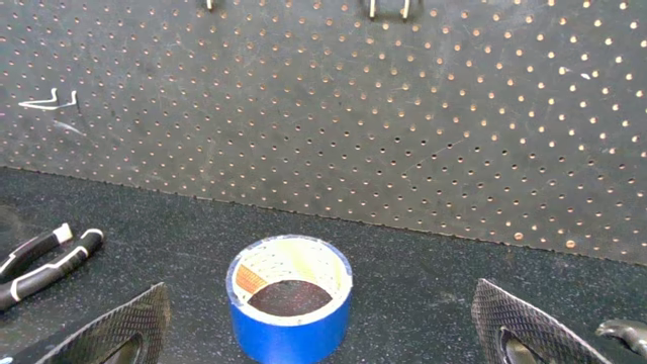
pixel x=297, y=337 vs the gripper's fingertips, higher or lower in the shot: lower
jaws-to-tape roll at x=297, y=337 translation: left by 18 millimetres / down by 119 millimetres / forward by 72 millimetres
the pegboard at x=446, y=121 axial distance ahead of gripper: 234 millimetres
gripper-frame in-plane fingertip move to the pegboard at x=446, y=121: right by 114 millimetres / down by 22 millimetres
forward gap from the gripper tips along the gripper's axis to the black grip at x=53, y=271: 138 millimetres
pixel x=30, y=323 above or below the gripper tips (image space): below
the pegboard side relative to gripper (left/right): right
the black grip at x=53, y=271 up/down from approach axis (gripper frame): down by 127 millimetres
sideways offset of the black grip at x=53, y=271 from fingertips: left by 236 millimetres
